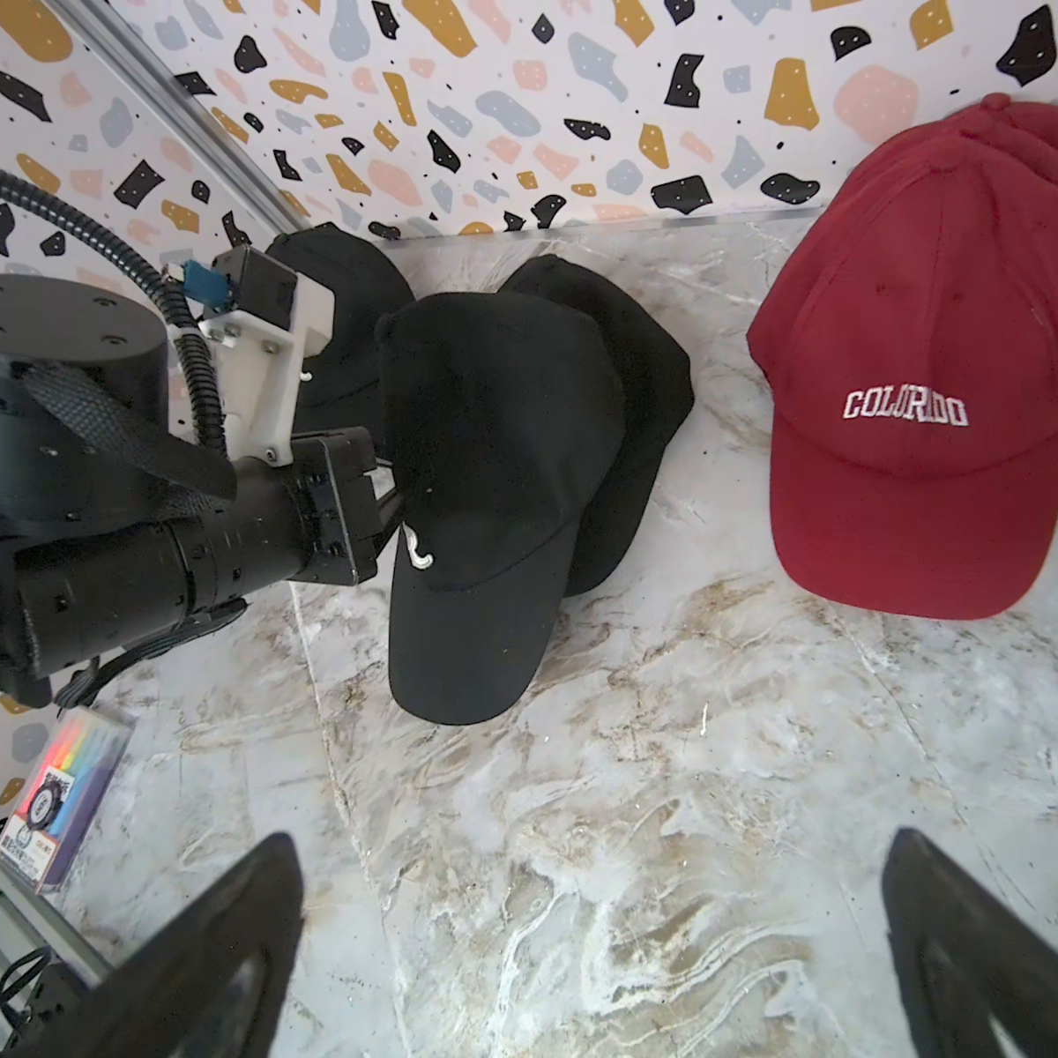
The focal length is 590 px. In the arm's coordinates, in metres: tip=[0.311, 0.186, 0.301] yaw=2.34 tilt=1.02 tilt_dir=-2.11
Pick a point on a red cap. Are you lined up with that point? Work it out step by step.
Red cap: pixel (933, 336)
Where the gripper would land if it went straight down: (797, 872)
Gap right in the picture: about 0.116 m
Gap up in the picture: about 0.237 m
Picture right, in the arm's axes = (cos(yaw), sin(yaw)) = (cos(2.34), sin(2.34)) = (-0.696, 0.718)
Picture up, in the arm's axes = (-sin(yaw), cos(yaw)) = (-0.718, -0.696)
Move = gap right * picture right + gap up * picture up = 0.116 * (-0.696, 0.718) + 0.237 * (-0.718, -0.696) = (-0.251, -0.082) m
Goal = tip + move = (0.311, 0.186) + (-0.251, -0.082) = (0.060, 0.104) m
Length of the move = sqrt((-0.251)^2 + (-0.082)^2) = 0.264 m
Lined up (within 0.02 m)? 0.264 >= 0.02, so no
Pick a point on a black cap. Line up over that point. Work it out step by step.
Black cap: pixel (503, 398)
Where the gripper would land if it went straight down: (797, 872)
Gap right in the picture: about -0.115 m
Gap up in the picture: about 0.225 m
Picture right, in the arm's axes = (cos(yaw), sin(yaw)) = (cos(2.34), sin(2.34)) = (-0.696, 0.718)
Picture up, in the arm's axes = (-sin(yaw), cos(yaw)) = (-0.718, -0.696)
Move = gap right * picture right + gap up * picture up = -0.115 * (-0.696, 0.718) + 0.225 * (-0.718, -0.696) = (-0.082, -0.239) m
Goal = tip + move = (0.311, 0.186) + (-0.082, -0.239) = (0.229, -0.053) m
Length of the move = sqrt((-0.082)^2 + (-0.239)^2) = 0.253 m
Lined up before the move (within 0.02 m)? 0.253 >= 0.02, so no
